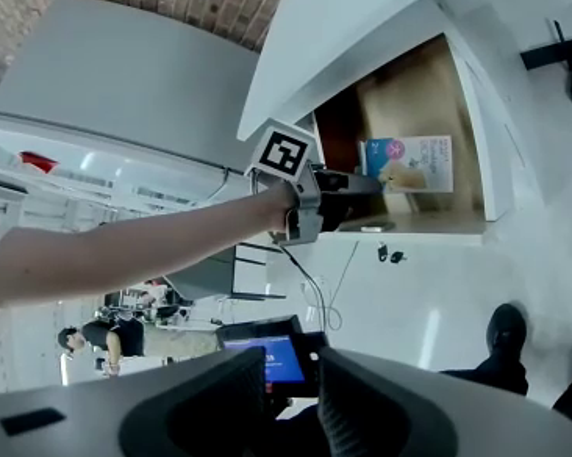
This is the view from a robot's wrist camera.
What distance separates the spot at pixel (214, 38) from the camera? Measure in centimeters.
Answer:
74.5 cm
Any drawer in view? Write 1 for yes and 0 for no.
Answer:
1
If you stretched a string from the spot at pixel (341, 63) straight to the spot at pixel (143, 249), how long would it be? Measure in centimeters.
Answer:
31.9 cm
